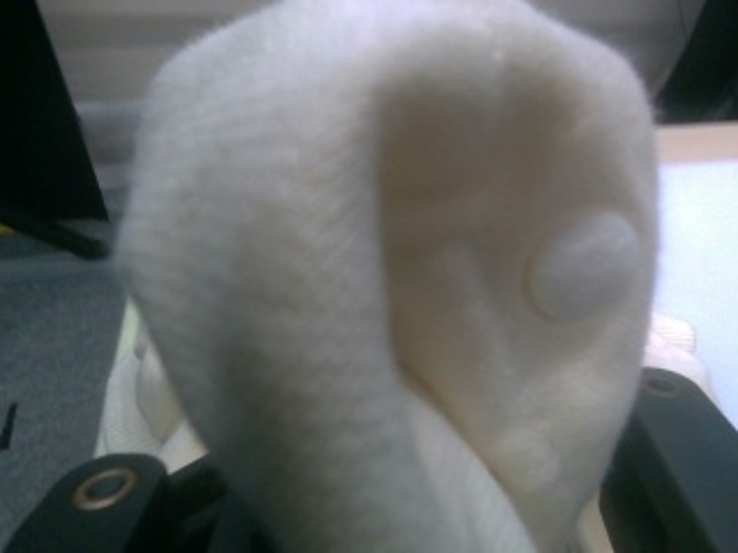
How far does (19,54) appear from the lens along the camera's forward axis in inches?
36.89

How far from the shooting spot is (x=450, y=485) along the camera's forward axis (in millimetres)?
56

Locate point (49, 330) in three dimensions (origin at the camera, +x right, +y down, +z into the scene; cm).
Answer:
(-72.8, 12.4, 119.3)

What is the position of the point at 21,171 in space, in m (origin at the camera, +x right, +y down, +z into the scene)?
(-0.738, -0.224, 1.116)

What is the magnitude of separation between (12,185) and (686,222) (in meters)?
1.284

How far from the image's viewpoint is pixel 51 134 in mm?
1059

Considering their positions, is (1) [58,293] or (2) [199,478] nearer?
(2) [199,478]

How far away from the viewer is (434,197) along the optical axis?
0.185ft

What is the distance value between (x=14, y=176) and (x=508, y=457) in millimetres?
1333

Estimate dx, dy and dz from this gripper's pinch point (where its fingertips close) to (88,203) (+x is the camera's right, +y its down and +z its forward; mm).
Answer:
(-657, -174, 1077)

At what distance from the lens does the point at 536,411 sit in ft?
0.202

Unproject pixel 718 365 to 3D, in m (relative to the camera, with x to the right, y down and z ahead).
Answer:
(0.216, 0.055, 0.293)

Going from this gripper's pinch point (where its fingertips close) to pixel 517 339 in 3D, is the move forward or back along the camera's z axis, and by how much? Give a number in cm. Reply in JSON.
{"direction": "back", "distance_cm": 5.2}

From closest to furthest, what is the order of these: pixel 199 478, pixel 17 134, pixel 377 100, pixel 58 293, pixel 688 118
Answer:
1. pixel 377 100
2. pixel 199 478
3. pixel 17 134
4. pixel 58 293
5. pixel 688 118

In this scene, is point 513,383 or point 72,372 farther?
point 72,372

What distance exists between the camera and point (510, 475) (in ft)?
0.198

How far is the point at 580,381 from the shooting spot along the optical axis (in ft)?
0.203

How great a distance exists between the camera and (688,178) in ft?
1.428

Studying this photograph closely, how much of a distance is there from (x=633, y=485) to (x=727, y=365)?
0.290 metres

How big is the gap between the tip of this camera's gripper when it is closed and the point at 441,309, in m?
0.055

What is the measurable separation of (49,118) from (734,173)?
3.800 ft

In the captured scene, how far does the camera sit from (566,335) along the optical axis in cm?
6.1

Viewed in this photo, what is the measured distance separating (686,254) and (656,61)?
1.583 meters

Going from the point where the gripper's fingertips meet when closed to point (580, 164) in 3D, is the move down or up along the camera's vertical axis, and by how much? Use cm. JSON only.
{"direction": "up", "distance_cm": 2.1}

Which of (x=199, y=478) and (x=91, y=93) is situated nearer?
(x=199, y=478)

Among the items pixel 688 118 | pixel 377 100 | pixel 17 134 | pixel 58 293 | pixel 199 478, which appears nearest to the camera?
pixel 377 100

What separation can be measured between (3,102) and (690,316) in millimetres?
1192
